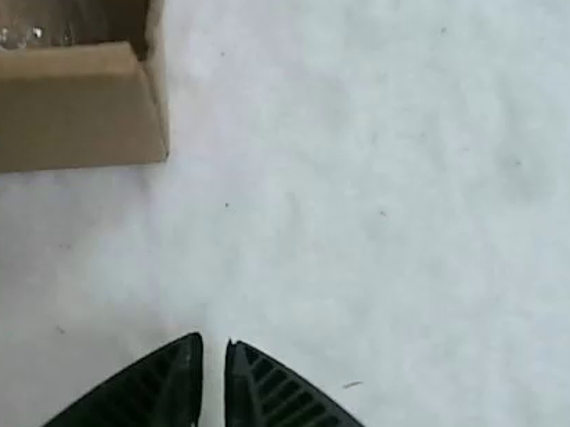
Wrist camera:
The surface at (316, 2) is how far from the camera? Estimated at 21.5 cm.
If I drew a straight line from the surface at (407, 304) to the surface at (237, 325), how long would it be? Looks like 5.4 cm.
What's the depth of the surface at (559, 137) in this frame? Depth: 21.4 cm.
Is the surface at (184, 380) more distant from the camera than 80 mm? Yes.
